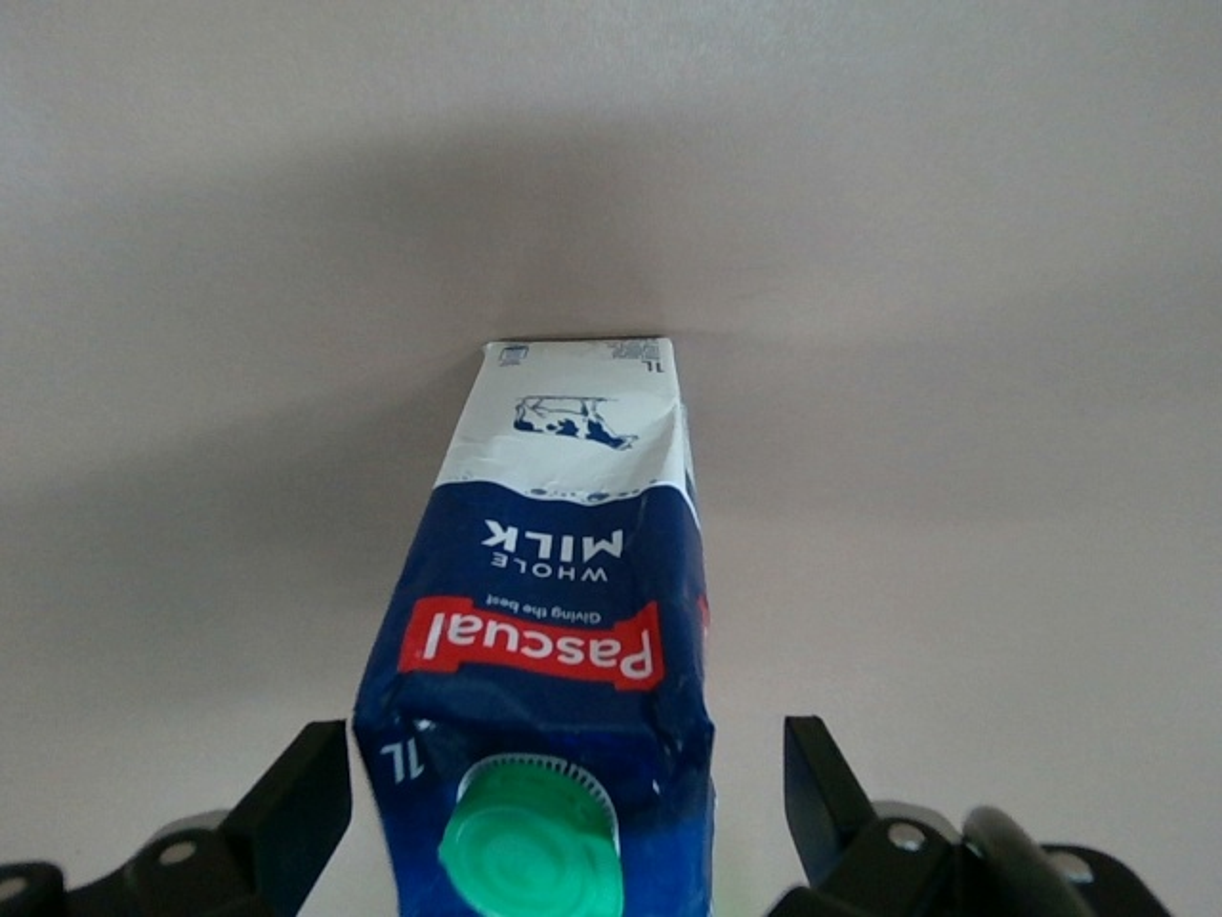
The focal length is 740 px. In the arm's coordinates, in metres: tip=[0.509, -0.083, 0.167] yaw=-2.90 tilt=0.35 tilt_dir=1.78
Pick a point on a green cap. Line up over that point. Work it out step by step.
Green cap: at (531, 835)
Going straight down, the gripper lands at: (566, 730)
Gap right in the picture ≈ -0.004 m
Gap up in the picture ≈ 0.010 m (as if seen from straight overhead; perspective puts the point's pixel below the landing spot)
Picture right, in the arm's axes = (cos(yaw), sin(yaw)) = (cos(-2.90), sin(-2.90)) = (-0.971, -0.239)
Picture up, in the arm's axes = (-sin(yaw), cos(yaw)) = (0.239, -0.971)
Move = gap right × picture right + gap up × picture up = -0.004 × (-0.971, -0.239) + 0.010 × (0.239, -0.971) = (0.006, -0.009) m
New position = tip + move = (0.509, -0.083) + (0.006, -0.009) = (0.515, -0.092) m
Length of the move = √(0.006² + (-0.009)²) = 0.011 m
Already lined up (within 0.02 m)? 0.011 < 0.02, so yes
